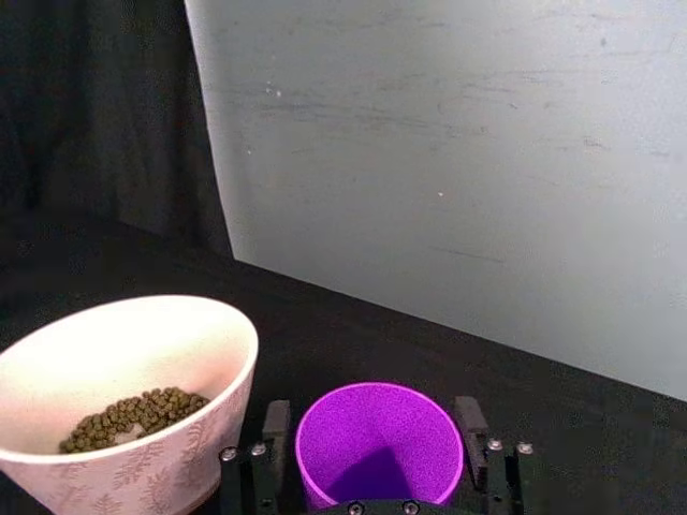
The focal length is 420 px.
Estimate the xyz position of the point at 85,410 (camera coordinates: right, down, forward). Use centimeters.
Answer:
(-15.6, 9.2, 25.3)

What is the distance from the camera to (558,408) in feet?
0.970

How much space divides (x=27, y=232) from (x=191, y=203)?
280 millimetres

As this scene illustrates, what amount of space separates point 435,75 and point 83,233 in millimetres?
561

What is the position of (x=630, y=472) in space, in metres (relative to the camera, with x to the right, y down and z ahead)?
(0.171, 0.128, 0.249)

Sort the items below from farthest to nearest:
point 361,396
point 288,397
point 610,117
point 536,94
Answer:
point 536,94 → point 610,117 → point 288,397 → point 361,396

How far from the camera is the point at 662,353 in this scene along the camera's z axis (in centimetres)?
56.9

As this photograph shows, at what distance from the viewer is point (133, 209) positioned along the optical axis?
0.861 meters

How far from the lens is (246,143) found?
2.805ft

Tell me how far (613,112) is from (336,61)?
41.1cm

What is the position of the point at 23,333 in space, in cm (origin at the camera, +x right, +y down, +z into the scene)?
(-29.7, 7.0, 38.8)

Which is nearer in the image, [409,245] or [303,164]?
[409,245]

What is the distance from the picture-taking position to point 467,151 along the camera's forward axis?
0.620m

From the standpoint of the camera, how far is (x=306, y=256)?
2.840 ft

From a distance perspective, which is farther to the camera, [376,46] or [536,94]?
[376,46]

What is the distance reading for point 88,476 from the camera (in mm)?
161

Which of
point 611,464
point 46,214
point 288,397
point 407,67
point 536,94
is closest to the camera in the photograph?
point 611,464

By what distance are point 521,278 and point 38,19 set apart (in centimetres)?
87.0

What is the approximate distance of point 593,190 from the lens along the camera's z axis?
550 millimetres

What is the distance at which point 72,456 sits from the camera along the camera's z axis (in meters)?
0.156

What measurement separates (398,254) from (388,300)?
9.7 centimetres

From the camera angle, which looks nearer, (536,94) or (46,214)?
(536,94)

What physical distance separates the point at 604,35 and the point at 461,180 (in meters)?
0.243
